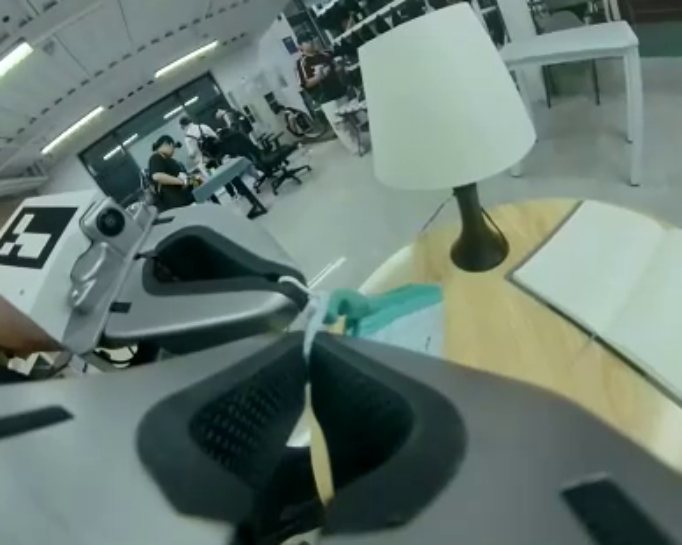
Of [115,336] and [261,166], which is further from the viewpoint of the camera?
[261,166]

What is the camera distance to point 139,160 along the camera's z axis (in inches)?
146.57

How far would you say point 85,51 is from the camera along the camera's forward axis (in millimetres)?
1507

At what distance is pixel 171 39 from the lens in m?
2.485

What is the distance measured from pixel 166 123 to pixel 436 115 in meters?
5.386

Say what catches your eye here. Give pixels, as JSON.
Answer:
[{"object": "teal pouch", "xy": [385, 315]}]

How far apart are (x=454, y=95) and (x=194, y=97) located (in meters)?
5.390

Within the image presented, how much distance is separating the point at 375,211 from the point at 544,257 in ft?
5.965

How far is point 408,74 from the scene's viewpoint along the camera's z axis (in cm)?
21.2

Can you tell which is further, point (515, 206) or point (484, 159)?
point (515, 206)

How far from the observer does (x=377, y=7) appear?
194.1 cm

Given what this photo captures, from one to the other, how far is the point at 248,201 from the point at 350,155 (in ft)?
5.018

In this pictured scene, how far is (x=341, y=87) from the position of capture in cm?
283.2

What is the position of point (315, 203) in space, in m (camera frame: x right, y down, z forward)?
(-0.264, -0.727, 2.729)

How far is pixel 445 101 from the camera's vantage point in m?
0.216

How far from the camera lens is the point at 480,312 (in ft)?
1.199

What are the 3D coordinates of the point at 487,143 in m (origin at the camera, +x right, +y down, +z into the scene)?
(0.151, -0.120, 0.230)

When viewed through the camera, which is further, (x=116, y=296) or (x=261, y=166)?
(x=261, y=166)
